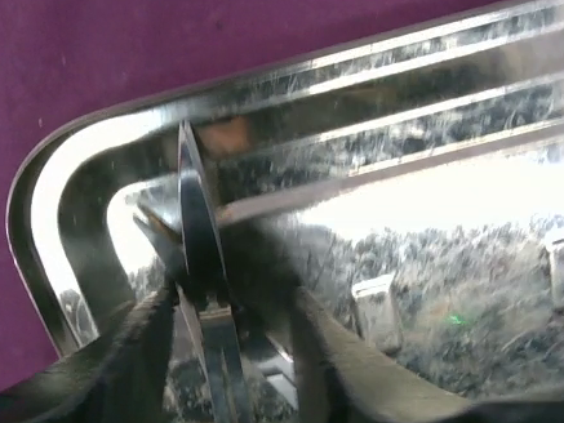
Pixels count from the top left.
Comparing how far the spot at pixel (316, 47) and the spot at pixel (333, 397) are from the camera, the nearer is the spot at pixel (333, 397).
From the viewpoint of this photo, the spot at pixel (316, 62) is 12.9 centimeters away.
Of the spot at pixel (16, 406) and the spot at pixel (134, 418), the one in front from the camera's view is the spot at pixel (16, 406).
